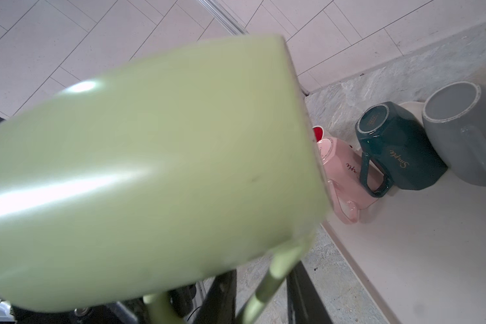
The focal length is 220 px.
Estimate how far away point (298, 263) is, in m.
0.077
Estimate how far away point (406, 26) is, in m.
0.488
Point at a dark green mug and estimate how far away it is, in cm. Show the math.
Pixel: (391, 134)
Opposite edges: (365, 112), (413, 189)
Size in the image = √((413 − 365)² + (189 − 112)²) = 91 px
Real size ≈ 12.5 cm
Distance from the camera = focal length × real size ÷ size in the image = 220 × 12.5 ÷ 91 = 30.2 cm
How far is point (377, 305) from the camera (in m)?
0.271
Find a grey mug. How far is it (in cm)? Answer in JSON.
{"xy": [484, 141], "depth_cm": 20.9}
